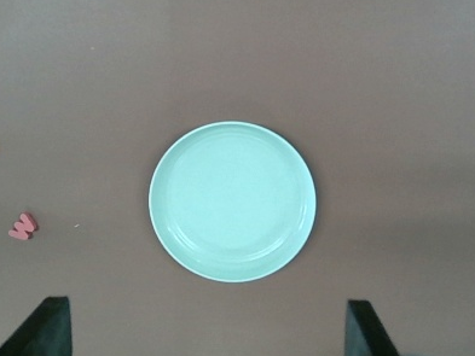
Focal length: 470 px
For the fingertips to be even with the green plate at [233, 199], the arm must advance 40.6 cm.
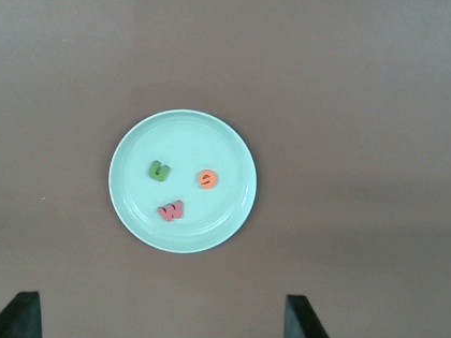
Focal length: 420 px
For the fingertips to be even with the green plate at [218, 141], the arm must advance 40.4 cm.
